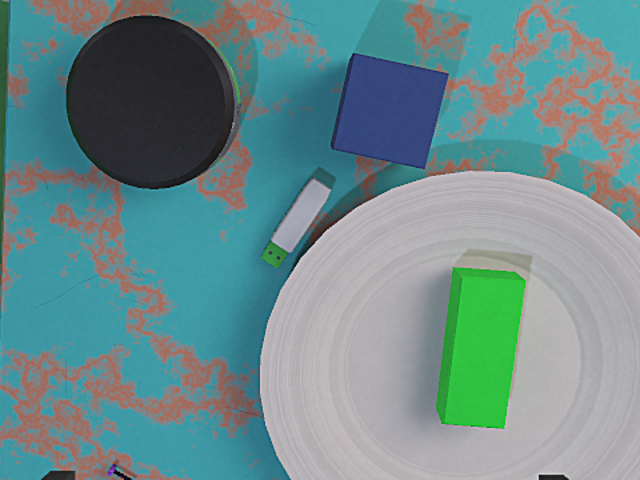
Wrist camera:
If I'm looking through this camera, how far away is the plate at (391, 332)? Tell me briefly.
=> Somewhere near 36.8 cm.
If I'm looking through this camera, how far away is the USB stick at (296, 222)? Tell me briefly.
=> Somewhere near 34.9 cm.
If I'm looking through this camera, how far away is point (632, 112)? Tell me briefly.
=> Somewhere near 34.7 cm.
If I'm looking through this camera, how far away is point (162, 372)? Tell me briefly.
=> Somewhere near 37.8 cm.
